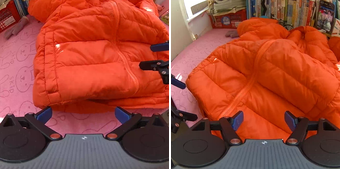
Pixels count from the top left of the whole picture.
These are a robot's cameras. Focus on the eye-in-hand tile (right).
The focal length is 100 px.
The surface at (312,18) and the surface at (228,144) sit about 54.9 cm from each other.
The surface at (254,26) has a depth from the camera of 27.6 cm.
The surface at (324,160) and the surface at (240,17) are 67.1 cm apart.
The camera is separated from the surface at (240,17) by 50.0 cm.
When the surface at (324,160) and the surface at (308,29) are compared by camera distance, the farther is the surface at (308,29).
